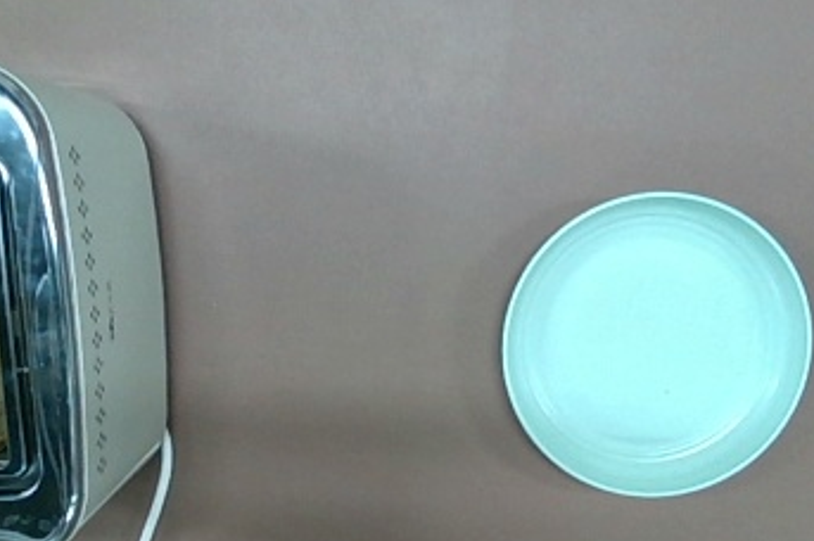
> Can you tell how far the mint-green plate is from the camera? Measure in cm. Use a full sentence.
The image puts the mint-green plate at a depth of 60.3 cm.
> How broad is the mint-green plate? Measure in cm. Use a full sentence.
To fit around the mint-green plate, the fingers should spread 19.8 cm.
